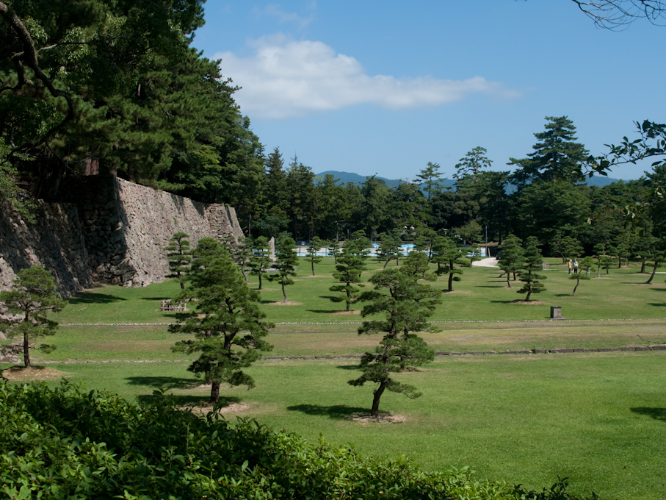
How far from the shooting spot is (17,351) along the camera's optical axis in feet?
42.6

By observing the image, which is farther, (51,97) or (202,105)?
(202,105)

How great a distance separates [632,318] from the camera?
83.6 ft

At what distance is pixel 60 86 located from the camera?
15.6 m

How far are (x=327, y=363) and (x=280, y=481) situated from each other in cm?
1224

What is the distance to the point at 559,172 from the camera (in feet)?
18.0

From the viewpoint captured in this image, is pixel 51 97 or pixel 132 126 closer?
pixel 51 97

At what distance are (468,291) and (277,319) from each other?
15641 mm

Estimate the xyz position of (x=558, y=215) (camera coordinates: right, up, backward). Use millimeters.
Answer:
(22700, 3513, -58804)

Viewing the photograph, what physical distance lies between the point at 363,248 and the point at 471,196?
2670 cm

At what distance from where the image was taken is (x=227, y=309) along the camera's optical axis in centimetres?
1105

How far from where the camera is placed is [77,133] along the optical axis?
56.6 ft

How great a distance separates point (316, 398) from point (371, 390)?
6.12 ft

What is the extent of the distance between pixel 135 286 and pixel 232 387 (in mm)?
15287

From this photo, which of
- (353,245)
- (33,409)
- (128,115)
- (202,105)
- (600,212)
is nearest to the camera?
(33,409)

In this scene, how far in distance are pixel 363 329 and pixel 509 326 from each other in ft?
44.1

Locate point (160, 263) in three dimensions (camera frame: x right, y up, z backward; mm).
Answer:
(-9192, -725, -30572)

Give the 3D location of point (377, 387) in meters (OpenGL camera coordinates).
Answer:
(1.04, -3.25, -13.73)

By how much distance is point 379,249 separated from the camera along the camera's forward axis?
181ft

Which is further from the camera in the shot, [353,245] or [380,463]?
[353,245]

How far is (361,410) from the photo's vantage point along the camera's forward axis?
36.6 ft

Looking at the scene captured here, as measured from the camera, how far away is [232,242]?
4084 centimetres

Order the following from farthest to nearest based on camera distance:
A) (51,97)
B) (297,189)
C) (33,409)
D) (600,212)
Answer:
(297,189) > (51,97) > (600,212) > (33,409)
